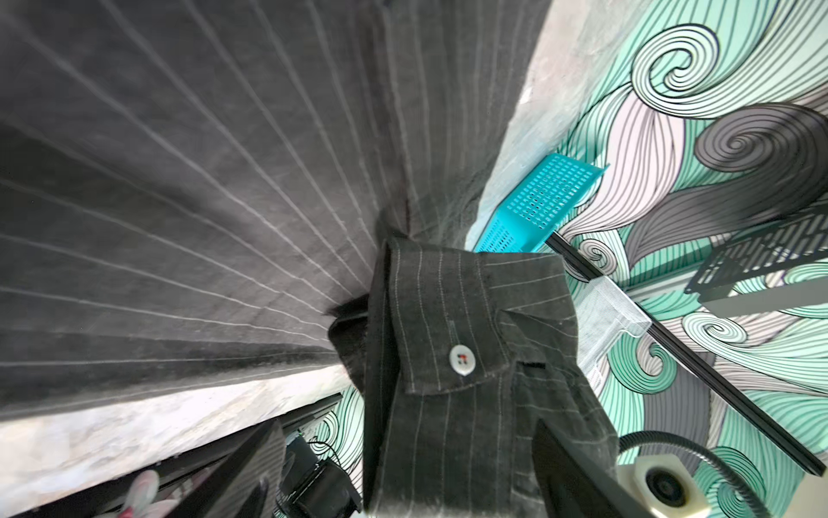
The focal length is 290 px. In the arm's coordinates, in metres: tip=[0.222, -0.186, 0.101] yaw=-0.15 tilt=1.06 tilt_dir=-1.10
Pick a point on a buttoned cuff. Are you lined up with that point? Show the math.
Buttoned cuff: pixel (462, 358)
Spot straight below the gripper: (246, 248)
Error right in the image ≈ 0.034 m
Error up in the image ≈ -0.035 m
Image right, in the arm's axes = (cos(yaw), sin(yaw)) = (cos(-0.15), sin(-0.15)) = (0.989, -0.149)
Image up, in the arm's axes = (-sin(yaw), cos(yaw)) = (0.149, 0.989)
Move = error right * image right + error up * image up = 0.034 * (0.989, -0.149) + (-0.035) * (0.149, 0.989) = (0.028, -0.040) m
New position = tip + move = (0.222, -0.186) + (0.028, -0.040) = (0.250, -0.226) m
Length of the move = sqrt(0.028^2 + (-0.040)^2) = 0.049 m
Lined up (within 0.02 m)? 0.049 >= 0.02, so no
